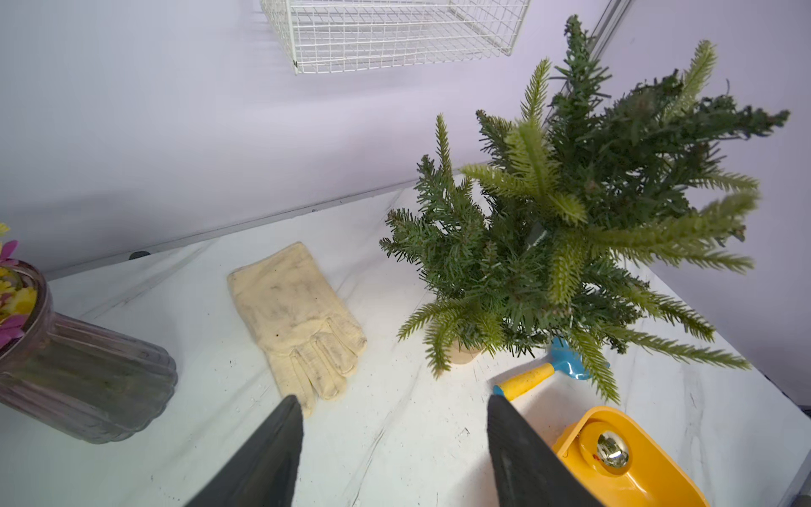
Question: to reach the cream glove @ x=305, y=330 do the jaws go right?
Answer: No.

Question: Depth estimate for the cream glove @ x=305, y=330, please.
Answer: Approximately 43.0 centimetres.

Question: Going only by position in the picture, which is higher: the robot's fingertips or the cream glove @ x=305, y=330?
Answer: The cream glove @ x=305, y=330.

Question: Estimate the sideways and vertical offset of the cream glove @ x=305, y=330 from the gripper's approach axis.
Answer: 14.1 centimetres to the left / 20.7 centimetres down.

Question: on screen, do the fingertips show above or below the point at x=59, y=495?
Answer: Above.

